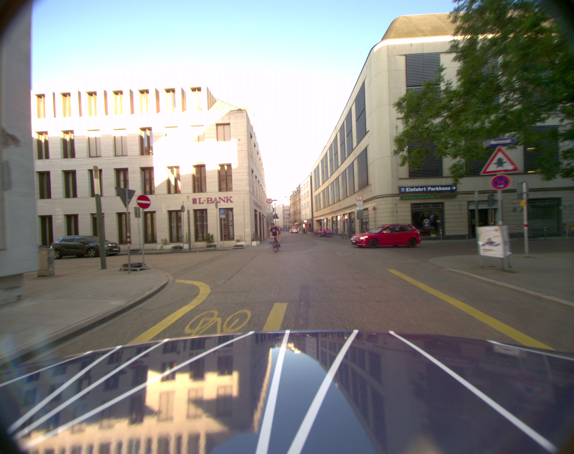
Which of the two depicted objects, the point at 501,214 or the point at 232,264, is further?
the point at 501,214

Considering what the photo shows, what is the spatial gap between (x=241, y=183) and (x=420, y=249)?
14.5 m

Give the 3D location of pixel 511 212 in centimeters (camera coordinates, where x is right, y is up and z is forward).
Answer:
(1976, 148, 1785)

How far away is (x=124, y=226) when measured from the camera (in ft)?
61.7

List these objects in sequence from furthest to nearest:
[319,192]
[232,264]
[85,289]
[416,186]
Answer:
[319,192] → [416,186] → [232,264] → [85,289]

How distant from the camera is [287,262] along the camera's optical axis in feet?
29.8

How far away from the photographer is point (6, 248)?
163 inches

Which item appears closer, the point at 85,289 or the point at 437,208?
the point at 85,289

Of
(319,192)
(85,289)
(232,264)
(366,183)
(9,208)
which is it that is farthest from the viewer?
(319,192)

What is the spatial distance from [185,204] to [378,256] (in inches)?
658

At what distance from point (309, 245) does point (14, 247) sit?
1335cm

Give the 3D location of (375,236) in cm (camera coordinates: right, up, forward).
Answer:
(537, -42, 1238)

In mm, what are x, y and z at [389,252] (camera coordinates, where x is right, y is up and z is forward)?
(5151, -1155, 10198)

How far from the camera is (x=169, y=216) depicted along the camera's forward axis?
18.7 m

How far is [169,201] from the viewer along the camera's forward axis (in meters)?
18.8

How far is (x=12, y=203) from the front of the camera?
424cm

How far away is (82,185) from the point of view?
18513mm

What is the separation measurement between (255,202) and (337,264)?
15.2 meters

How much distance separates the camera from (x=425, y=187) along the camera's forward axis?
17725 mm

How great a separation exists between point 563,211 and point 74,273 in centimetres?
3506

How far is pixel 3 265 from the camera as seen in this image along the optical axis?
408 cm

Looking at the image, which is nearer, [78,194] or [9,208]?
[9,208]

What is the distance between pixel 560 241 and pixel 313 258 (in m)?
16.5
